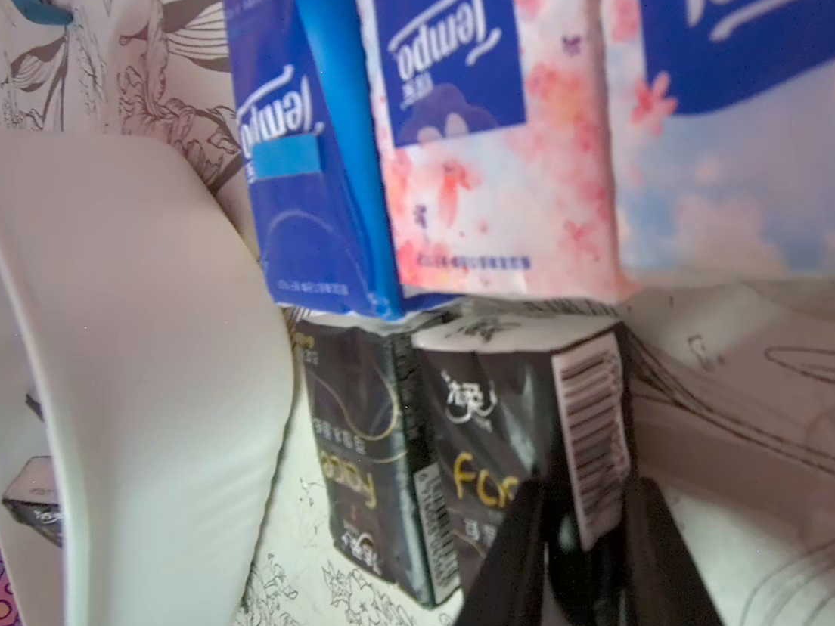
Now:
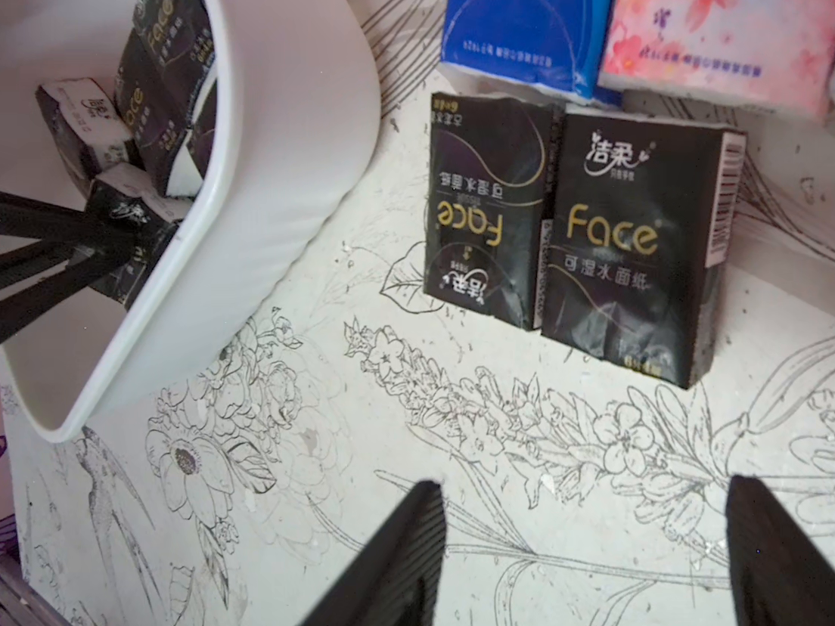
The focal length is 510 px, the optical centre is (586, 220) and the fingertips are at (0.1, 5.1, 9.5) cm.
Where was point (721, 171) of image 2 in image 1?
[564, 409]
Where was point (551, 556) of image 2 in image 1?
out of view
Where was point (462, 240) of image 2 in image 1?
[346, 497]
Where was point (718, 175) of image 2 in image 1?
[562, 416]
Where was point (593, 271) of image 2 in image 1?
[494, 539]
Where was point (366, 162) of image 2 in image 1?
[290, 393]
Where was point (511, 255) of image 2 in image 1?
[389, 520]
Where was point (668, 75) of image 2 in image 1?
[447, 284]
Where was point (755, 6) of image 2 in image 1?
[498, 179]
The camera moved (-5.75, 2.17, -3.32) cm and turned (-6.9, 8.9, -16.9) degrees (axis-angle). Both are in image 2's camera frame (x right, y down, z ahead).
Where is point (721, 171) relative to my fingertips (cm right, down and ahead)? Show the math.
Same point in image 1: (564, 409)
Lens distortion: small
Corrected for the turn = (564, 409) rotated by (6.9, -8.9, 16.9) degrees = (442, 321)
Parallax in x = 442 - 721 = -279 px
Pixels from centre = 442 - 586 = -144 px
Depth = (focal length · move right - pixels from centre · move ahead) / parallax = (510 · (-5.75) - (-144) · (-3.32)) / (-279) = (-2932.5 - 478.08) / (-279) = -3410.58 / (-279) = 12.2 cm
Right of the camera = (x - centre x) · depth / focal length = (721 - 586) · 12.2 / 510 = 3.2 cm
Down from the camera = (y - centre y) · depth / focal length = (171 - 220) · 12.2 / 510 = -1.2 cm
Offset = (right, down, depth) - fingertips = (3.2, -1.2, 12.2) - (0.1, 5.1, 9.5) = (3.1, -6.3, 2.7) cm
Would closing now pinch that exact spot? no
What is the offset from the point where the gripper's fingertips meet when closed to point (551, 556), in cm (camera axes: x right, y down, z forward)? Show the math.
Same point in image 1: out of view, so can't triangulate
Depth by eye ≈ 18.2 cm
Right of the camera ≈ -1.2 cm
Down from the camera ≈ 11.2 cm
Offset = (right, down, depth) - fingertips = (-1.2, 11.2, 18.2) - (0.1, 5.1, 9.5) = (-1.3, 6.1, 8.7) cm
Would closing now pinch that exact spot? no
